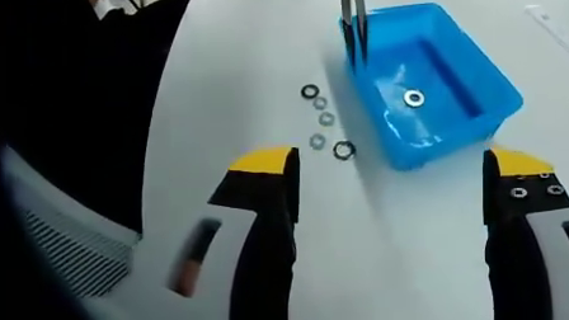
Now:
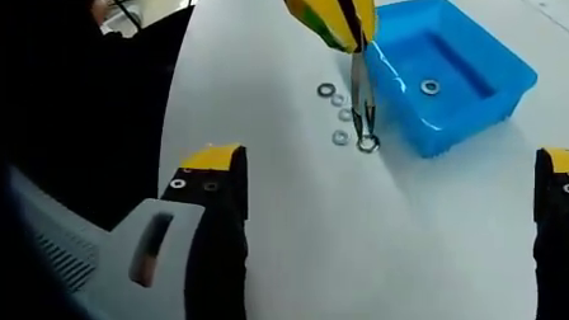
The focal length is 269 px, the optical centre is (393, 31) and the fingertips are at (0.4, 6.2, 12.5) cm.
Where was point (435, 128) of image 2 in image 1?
[409, 142]
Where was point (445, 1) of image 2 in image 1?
[439, 9]
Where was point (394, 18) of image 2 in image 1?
[386, 23]
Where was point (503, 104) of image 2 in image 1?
[486, 126]
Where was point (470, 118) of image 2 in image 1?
[449, 136]
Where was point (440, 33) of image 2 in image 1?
[433, 42]
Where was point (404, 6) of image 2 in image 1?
[397, 12]
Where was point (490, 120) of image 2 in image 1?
[469, 140]
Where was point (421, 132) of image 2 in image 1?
[395, 144]
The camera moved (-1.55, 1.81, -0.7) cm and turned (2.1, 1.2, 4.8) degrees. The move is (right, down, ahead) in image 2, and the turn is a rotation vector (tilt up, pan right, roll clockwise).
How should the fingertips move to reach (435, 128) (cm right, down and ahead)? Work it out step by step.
In image 1: (409, 142)
Lens distortion: too large to triangulate
Depth by eye ~ 17.2 cm
Right of the camera ~ 2.8 cm
Down from the camera ~ 6.6 cm
Offset = (right, down, depth) - fingertips = (2.8, 6.6, 17.2) - (0.4, 6.2, 12.5) = (2.4, 0.4, 4.7) cm
Would closing now pinch that exact spot? no
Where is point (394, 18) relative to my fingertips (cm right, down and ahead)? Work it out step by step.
In image 1: (386, 23)
Lens distortion: small
Corrected for the turn = (386, 23) rotated by (-2.1, -1.2, -4.8) degrees = (380, 34)
Parallax in y = 34 - 18 = 16 px
Pixels from centre = 34 - 31 = 3 px
Depth = (focal length * move down - pixels from centre * move ahead) / parallax = (269 * 1.81 - 3 * (-0.7)) / 16 = (486.89 - (-2.1)) / 16 = 488.99 / 16 = 30.6 cm
Right of the camera = (x - centre x) * depth / focal length = (394 - 393) * 30.6 / 269 = 0.1 cm
Down from the camera = (y - centre y) * depth / focal length = (18 - 31) * 30.6 / 269 = -1.5 cm
Offset = (right, down, depth) - fingertips = (0.1, -1.5, 30.6) - (0.4, 6.2, 12.5) = (-0.3, -7.7, 18.1) cm
Would closing now pinch that exact spot? no
